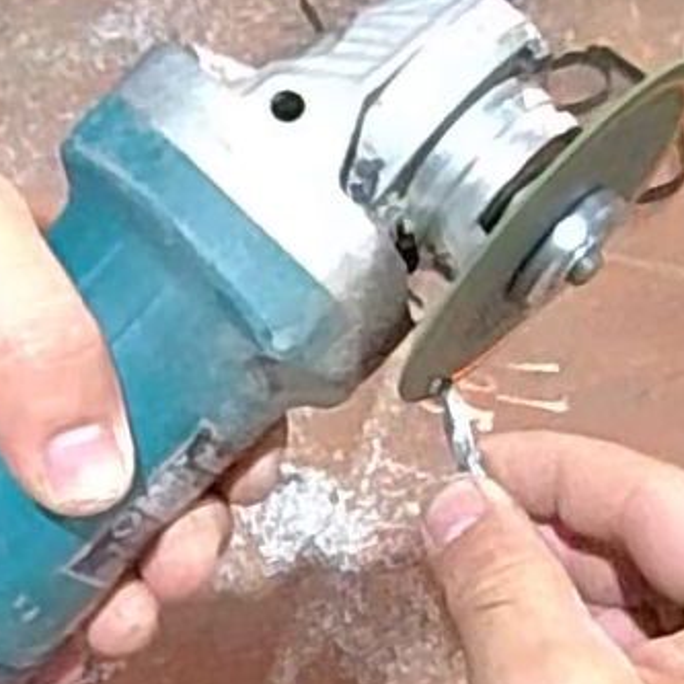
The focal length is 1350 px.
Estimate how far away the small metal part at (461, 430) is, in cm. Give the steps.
Edges: (446, 381), (478, 480)
Real size ≈ 2.3 cm
Size in the image = √((478 - 446)² + (480 - 381)²) = 104 px
Distance from the camera = focal length · real size / size in the image = 1350 · 2.3 / 104 = 29.9 cm
